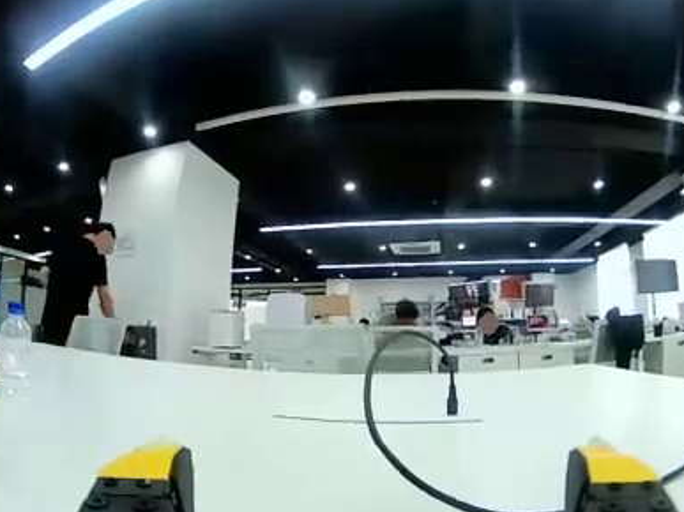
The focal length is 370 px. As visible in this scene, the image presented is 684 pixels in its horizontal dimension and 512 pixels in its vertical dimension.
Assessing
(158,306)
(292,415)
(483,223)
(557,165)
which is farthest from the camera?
(483,223)

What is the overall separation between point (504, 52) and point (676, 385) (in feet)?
8.941

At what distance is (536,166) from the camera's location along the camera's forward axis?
3985mm

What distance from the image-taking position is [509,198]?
483.0 centimetres

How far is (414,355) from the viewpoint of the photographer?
231.0 cm

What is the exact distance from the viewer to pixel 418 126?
3453 mm

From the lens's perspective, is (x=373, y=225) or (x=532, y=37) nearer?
(x=532, y=37)

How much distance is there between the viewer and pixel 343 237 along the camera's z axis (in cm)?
545.3

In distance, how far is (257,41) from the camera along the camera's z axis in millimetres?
2451

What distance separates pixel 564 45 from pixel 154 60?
3.232 meters

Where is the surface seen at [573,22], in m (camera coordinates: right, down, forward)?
(1.587, -1.704, 1.894)

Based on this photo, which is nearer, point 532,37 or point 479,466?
point 479,466

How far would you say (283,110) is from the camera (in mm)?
2886

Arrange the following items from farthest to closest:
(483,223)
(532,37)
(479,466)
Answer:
1. (483,223)
2. (532,37)
3. (479,466)

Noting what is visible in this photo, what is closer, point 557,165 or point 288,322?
point 288,322

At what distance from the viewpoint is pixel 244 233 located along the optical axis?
223.03 inches

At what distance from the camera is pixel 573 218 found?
14.830 feet

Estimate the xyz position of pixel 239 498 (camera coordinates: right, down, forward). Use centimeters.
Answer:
(-8.2, 18.2, 23.3)

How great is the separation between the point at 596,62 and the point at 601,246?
379.1 cm

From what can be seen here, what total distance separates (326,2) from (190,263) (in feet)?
7.586

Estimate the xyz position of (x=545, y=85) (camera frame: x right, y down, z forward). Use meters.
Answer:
(1.695, -1.488, 2.617)

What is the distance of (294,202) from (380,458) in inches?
198.88

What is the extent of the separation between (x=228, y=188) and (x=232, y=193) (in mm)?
88
